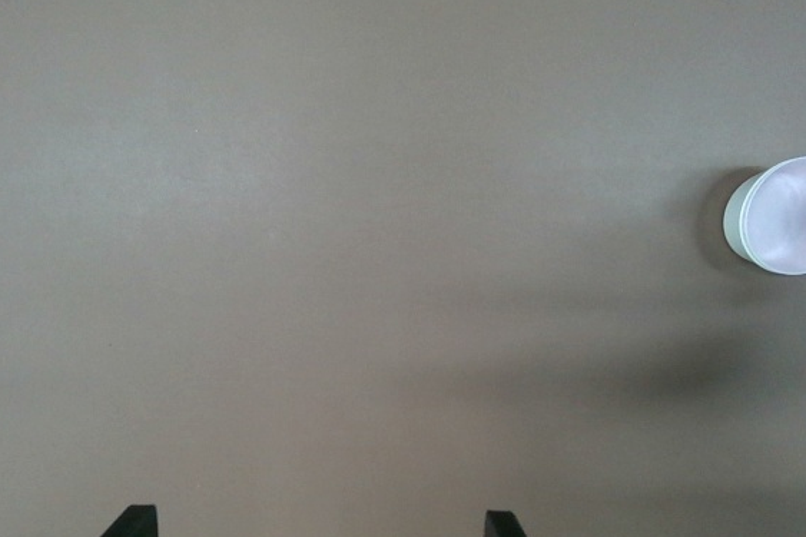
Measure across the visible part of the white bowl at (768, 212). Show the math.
Real size ≈ 10.0 cm
Opposite edges: (766, 171), (766, 269)
Size in pixels = 269 - 171 = 98 px
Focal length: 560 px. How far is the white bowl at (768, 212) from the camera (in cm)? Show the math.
Depth = focal length · real size / size in pixels = 560 · 10.0 / 98 = 57.1 cm
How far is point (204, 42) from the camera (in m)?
0.57
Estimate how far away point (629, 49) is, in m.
0.58
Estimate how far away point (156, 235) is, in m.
0.60
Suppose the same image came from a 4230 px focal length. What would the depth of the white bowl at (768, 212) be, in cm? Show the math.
Depth = focal length · real size / size in pixels = 4230 · 10.0 / 98 = 431.6 cm
